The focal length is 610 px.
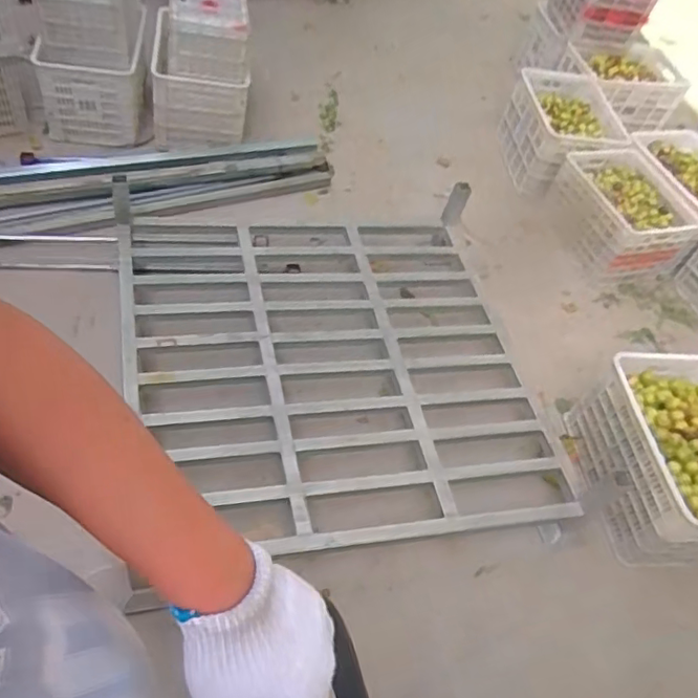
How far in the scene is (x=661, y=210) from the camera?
8.432 ft

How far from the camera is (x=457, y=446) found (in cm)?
167.7

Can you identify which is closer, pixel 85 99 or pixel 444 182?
pixel 85 99

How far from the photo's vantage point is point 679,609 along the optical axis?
1.64m

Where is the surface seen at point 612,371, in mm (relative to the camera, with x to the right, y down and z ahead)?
(744, 72, 1788)

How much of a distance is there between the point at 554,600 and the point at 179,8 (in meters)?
2.10

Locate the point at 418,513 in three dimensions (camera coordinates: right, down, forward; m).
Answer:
(0.174, 0.420, 1.526)

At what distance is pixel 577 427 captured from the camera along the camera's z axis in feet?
6.56

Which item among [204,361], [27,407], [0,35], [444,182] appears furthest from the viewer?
[444,182]

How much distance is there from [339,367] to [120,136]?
1.28m

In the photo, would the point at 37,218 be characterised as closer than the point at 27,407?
No

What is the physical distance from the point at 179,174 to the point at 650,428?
1.72m

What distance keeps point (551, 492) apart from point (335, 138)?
68.28 inches

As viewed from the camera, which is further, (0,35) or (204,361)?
(0,35)

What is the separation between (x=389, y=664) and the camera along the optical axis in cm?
134.7

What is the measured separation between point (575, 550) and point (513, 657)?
34.4 centimetres

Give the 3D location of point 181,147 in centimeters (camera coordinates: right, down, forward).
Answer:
(-64.5, -76.3, 234.2)

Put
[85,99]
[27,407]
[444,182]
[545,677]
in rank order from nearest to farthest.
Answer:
[27,407] < [545,677] < [85,99] < [444,182]

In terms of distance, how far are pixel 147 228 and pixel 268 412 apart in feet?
2.55

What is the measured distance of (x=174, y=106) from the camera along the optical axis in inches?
87.42

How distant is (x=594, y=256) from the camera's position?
96.31 inches

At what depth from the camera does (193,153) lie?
2362mm

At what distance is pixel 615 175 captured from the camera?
269.0cm
